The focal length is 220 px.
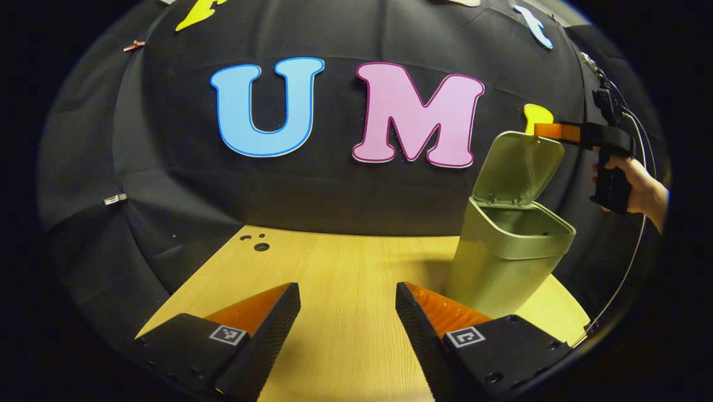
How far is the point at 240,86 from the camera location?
1.375ft

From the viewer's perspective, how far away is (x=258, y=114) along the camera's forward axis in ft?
1.54

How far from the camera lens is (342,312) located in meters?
0.42

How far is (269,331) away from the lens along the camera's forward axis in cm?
8.2

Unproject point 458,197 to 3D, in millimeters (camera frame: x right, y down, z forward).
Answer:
(325, -12, 623)

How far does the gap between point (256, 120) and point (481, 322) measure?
1.987 feet

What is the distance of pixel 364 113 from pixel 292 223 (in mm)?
478

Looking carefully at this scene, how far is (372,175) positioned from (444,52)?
463 millimetres

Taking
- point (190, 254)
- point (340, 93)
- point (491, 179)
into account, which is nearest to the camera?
point (491, 179)

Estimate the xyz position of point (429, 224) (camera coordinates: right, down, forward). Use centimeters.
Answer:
(24.8, 9.0, 68.4)

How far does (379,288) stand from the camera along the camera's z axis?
510 mm

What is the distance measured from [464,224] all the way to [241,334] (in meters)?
0.46

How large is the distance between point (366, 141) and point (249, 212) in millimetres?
498

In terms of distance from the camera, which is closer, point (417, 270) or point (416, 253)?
point (417, 270)

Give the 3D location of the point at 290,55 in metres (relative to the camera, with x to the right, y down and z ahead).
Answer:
(-0.163, -0.412, 0.394)

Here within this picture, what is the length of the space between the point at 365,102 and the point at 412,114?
124mm

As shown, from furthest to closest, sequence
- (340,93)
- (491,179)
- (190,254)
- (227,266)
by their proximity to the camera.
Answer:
(190,254), (227,266), (340,93), (491,179)

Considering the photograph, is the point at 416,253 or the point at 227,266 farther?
the point at 416,253

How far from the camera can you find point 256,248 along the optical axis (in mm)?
643

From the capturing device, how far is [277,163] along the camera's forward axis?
565 millimetres

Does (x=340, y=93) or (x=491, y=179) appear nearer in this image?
(x=491, y=179)

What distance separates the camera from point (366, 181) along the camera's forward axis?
1.966 feet

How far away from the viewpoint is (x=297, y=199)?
24.99 inches
